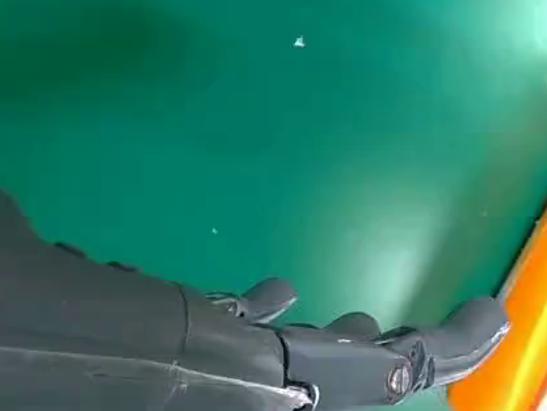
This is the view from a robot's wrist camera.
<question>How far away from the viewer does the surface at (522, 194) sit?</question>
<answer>roughly 0.409 meters</answer>
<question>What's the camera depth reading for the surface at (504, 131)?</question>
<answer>roughly 0.358 meters</answer>
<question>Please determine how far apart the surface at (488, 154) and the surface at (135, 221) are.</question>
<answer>roughly 0.233 meters</answer>
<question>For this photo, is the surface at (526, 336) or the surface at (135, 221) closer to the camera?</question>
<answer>the surface at (135, 221)</answer>
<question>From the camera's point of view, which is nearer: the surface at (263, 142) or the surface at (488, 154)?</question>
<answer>the surface at (263, 142)</answer>
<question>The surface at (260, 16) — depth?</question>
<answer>roughly 0.228 meters</answer>
